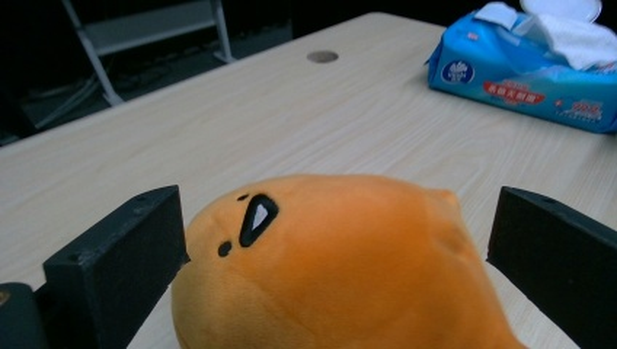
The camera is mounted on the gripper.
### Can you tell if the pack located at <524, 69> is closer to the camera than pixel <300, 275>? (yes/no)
no

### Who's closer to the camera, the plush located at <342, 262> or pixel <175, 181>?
Pretty sure it's the plush located at <342, 262>.

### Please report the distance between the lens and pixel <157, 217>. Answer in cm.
The depth is 7.5 cm.

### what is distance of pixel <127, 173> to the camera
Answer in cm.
It's roughly 30.4 cm from the lens.

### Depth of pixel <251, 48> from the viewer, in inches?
It's about 87.5 in away.

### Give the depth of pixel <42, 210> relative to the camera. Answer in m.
The depth is 0.272 m.

